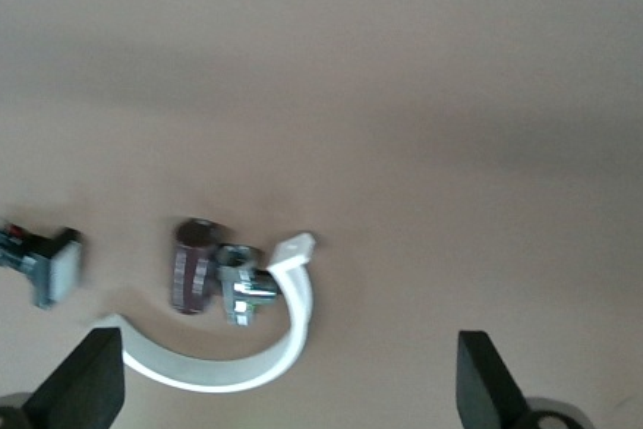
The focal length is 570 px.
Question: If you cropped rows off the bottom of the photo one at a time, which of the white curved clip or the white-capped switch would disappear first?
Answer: The white curved clip

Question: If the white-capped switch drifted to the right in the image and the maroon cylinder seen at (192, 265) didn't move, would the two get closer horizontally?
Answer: Yes

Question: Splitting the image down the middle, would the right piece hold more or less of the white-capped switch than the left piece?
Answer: Less

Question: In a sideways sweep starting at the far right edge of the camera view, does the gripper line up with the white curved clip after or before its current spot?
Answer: After

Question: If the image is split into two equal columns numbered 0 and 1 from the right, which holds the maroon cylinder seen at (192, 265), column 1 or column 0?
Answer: Column 1

